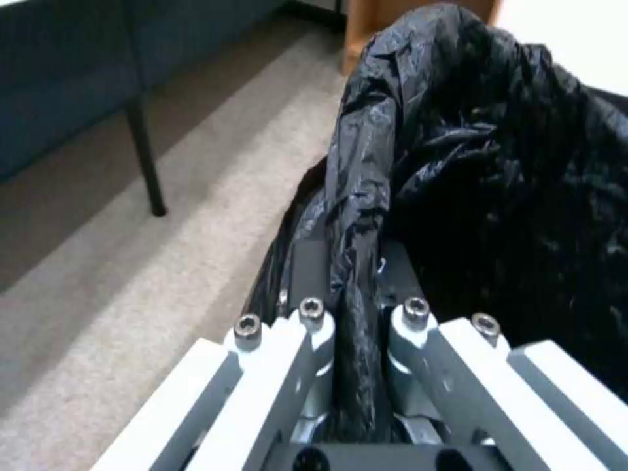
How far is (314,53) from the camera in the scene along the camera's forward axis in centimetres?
113.2

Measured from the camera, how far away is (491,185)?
18.6 centimetres

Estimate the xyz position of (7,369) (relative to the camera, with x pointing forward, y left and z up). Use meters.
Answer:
(0.431, 0.420, -0.140)

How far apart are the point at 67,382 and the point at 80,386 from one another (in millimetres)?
20

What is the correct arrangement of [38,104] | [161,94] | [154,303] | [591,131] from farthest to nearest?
[161,94] > [154,303] > [38,104] > [591,131]

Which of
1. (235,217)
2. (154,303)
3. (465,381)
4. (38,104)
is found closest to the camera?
(465,381)

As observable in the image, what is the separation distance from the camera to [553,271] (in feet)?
0.631

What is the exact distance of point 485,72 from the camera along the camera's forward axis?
0.161 metres

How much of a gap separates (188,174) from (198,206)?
89mm

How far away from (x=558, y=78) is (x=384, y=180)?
122mm

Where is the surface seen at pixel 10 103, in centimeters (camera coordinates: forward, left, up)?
(33.7, 32.5, 10.5)

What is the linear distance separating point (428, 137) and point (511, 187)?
63 millimetres

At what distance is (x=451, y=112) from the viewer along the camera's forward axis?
16.7 cm

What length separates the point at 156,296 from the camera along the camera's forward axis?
0.520 meters

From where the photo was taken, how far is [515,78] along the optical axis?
163mm

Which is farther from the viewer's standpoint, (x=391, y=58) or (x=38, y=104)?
(x=38, y=104)

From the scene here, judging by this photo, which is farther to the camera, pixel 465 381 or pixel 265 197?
pixel 265 197

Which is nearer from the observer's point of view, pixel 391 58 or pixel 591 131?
pixel 391 58

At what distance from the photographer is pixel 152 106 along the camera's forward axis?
848 millimetres

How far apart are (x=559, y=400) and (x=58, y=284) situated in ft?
2.129

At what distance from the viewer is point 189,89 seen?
3.019 ft

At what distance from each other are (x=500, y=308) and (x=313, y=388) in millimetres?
175

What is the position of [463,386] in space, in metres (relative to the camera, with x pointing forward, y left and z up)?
(0.072, -0.034, -0.026)
